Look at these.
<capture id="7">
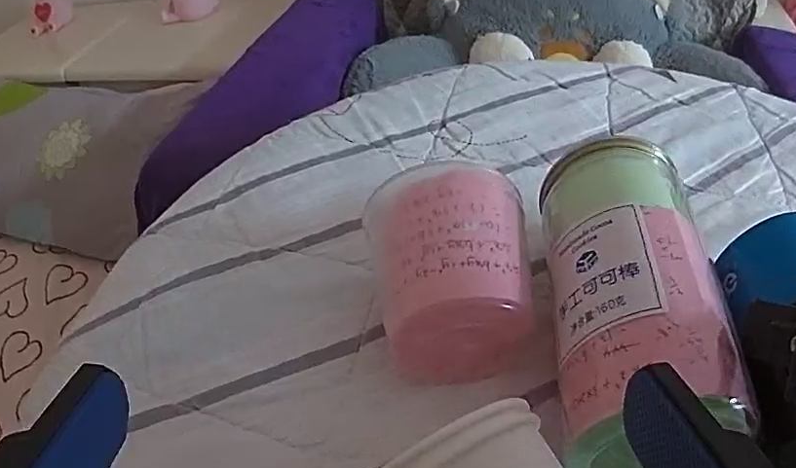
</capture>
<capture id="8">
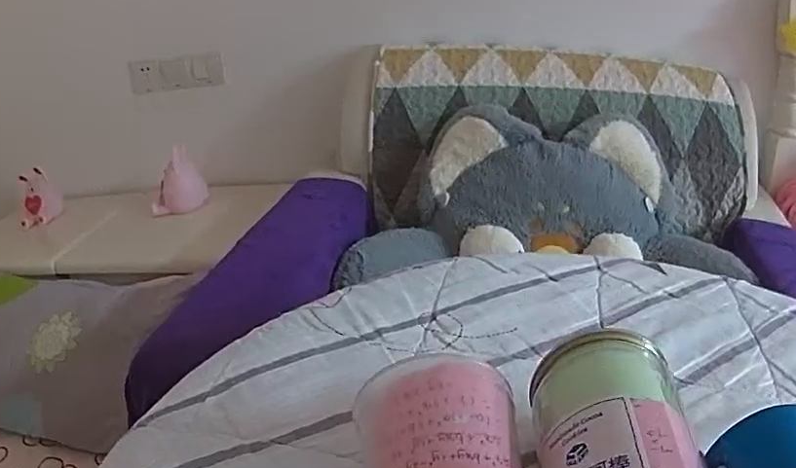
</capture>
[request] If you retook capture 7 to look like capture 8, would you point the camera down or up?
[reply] Up.
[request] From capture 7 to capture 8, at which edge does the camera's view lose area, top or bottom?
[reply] Bottom.
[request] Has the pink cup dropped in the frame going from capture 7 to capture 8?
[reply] Yes.
